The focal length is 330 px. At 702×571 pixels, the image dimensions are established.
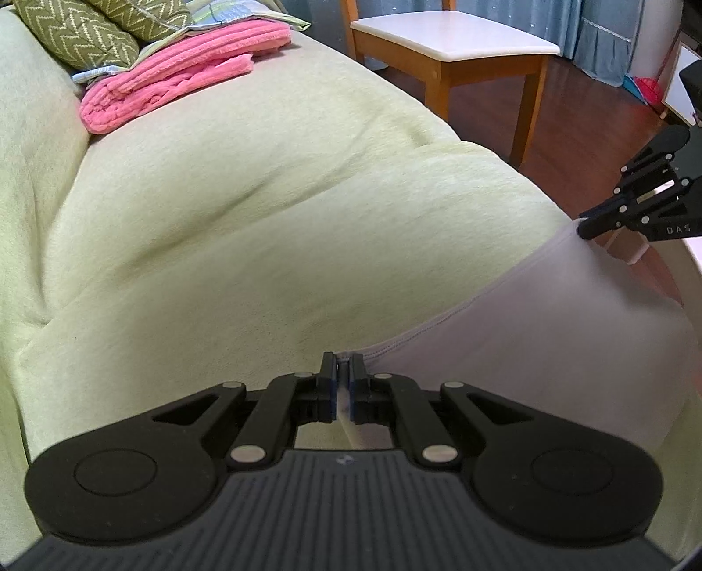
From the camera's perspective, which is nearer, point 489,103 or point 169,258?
point 169,258

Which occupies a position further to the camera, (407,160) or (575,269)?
(407,160)

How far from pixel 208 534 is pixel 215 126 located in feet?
1.45

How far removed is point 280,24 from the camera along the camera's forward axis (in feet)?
1.43

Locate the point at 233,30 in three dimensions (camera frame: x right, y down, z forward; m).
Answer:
(-0.189, -0.429, 0.416)

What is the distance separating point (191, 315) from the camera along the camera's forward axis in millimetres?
227

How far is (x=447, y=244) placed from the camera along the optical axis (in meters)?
0.22

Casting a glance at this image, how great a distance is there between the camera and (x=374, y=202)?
0.26 m

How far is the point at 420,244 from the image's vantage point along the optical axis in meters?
0.23

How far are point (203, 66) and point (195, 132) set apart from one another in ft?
0.66

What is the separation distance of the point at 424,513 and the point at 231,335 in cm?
19.0

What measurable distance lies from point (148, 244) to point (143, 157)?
0.18m

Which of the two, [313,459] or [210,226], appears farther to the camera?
[210,226]

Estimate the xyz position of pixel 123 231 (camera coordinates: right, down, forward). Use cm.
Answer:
(-24.0, -5.4, 29.6)

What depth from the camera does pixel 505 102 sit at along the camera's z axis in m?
1.05

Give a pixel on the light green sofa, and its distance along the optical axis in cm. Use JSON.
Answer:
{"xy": [263, 219], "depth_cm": 27.6}

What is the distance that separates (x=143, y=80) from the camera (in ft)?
1.35

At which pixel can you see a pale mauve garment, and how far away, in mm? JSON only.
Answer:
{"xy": [548, 334], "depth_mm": 179}

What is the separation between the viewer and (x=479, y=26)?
54.5cm

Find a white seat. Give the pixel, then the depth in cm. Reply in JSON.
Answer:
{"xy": [447, 43], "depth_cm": 47.1}
